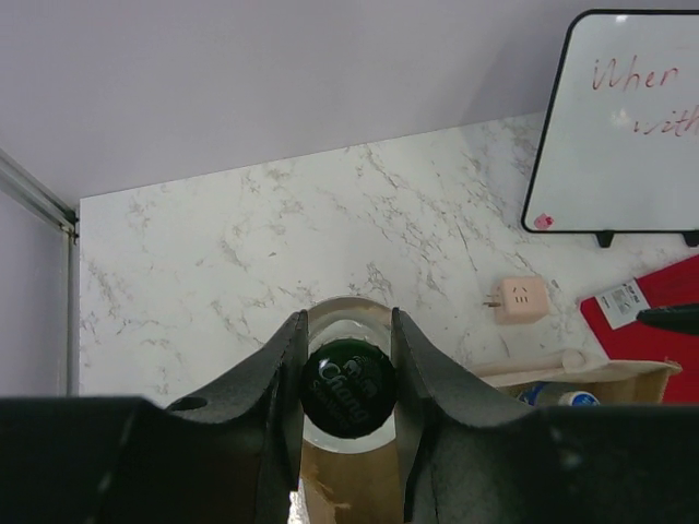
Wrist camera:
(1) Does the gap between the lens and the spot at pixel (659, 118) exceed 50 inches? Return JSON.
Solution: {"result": false}
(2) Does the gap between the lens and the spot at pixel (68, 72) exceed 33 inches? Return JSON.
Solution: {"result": false}
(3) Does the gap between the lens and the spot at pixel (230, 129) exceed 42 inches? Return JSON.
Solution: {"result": false}
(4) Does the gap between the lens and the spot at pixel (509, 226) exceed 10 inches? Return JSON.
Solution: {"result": true}
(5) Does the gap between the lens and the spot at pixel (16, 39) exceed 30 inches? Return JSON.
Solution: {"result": false}
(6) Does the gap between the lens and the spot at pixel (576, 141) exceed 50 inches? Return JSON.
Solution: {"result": false}
